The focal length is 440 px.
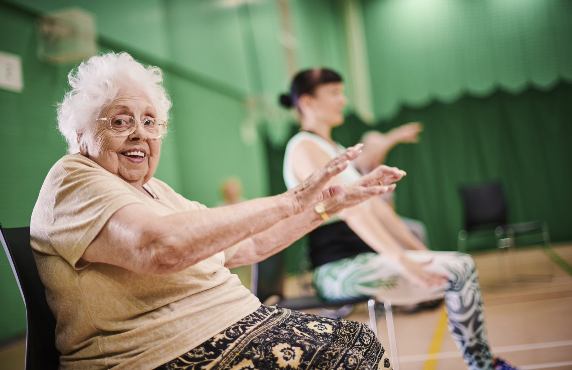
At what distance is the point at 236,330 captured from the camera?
1051 mm

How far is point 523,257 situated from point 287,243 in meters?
5.15

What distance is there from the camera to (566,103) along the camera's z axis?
6.15 meters

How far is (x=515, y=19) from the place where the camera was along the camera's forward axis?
18.0 feet

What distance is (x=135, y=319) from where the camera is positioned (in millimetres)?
1002

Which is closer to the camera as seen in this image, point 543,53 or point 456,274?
point 456,274

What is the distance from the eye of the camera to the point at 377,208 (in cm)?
226

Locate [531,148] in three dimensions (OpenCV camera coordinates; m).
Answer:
(3.53, -0.52, 6.35)

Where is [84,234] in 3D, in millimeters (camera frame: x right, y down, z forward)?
(-425, 104, 931)

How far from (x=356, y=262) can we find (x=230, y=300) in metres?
0.86

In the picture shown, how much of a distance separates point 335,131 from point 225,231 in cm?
580

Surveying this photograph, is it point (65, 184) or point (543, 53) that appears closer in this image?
point (65, 184)

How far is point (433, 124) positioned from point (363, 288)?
5417 mm

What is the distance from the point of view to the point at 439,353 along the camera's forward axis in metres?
2.46

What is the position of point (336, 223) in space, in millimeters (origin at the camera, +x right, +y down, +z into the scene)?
(231, 175, 2016)

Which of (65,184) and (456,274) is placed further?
(456,274)

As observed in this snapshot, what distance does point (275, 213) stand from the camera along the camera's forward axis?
1.05 meters

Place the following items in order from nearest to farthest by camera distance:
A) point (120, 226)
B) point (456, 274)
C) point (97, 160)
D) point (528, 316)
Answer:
1. point (120, 226)
2. point (97, 160)
3. point (456, 274)
4. point (528, 316)

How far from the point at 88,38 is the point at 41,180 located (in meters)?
1.18

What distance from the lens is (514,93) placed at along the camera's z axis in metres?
6.35

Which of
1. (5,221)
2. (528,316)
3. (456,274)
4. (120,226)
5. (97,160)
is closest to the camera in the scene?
(120,226)

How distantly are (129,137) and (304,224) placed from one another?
624mm

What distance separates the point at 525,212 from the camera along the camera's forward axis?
6.41m
